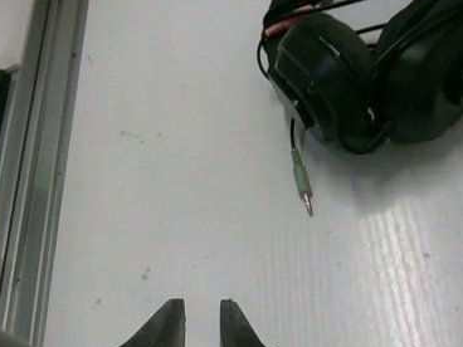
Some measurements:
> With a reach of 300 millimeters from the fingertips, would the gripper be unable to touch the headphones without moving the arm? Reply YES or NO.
NO
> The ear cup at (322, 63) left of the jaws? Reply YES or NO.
NO
